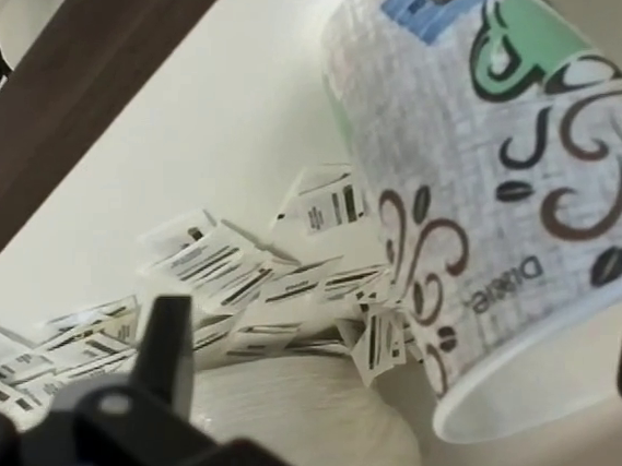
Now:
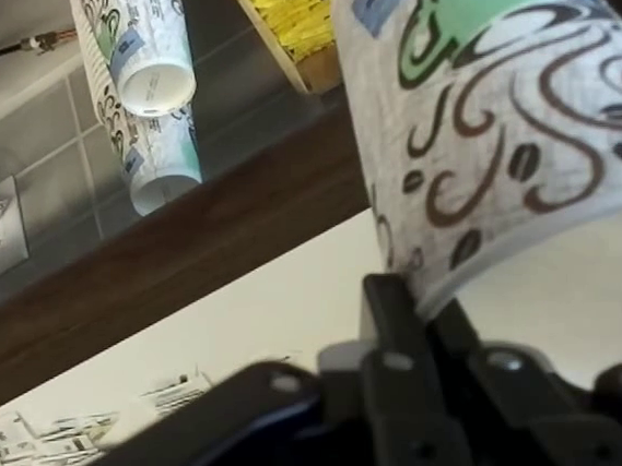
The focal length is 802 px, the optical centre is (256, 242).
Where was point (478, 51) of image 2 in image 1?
moved
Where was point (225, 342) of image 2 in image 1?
[226, 163]
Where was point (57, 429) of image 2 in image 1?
[56, 331]
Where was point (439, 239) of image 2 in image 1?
moved
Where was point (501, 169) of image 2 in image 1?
moved
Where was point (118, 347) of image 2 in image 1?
[58, 199]
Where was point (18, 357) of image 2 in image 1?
out of view
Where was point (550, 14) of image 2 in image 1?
moved
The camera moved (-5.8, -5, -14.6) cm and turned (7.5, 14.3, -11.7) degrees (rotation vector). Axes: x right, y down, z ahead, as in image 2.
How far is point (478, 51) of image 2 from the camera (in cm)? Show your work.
Match in image 1: it moved, so can't triangulate
Estimated depth ≈ 15.9 cm
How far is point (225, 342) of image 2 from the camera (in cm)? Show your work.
Match in image 1: (226, 163)
Lens distortion: small
Corrected for the turn = (226, 163) rotated by (-7.5, -14.3, 11.7) degrees = (28, 241)
Parallax in x = 28 − 225 = -197 px
Pixels from centre = 28 − 256 = -228 px
Depth = (focal length × move right − pixels from centre × move ahead) / parallax = (802 × (-5.8) − (-228) × (-14.6)) / (-197) = (-4651.6 − 3328.8) / (-197) = -7980.4 / (-197) = 40.5 cm
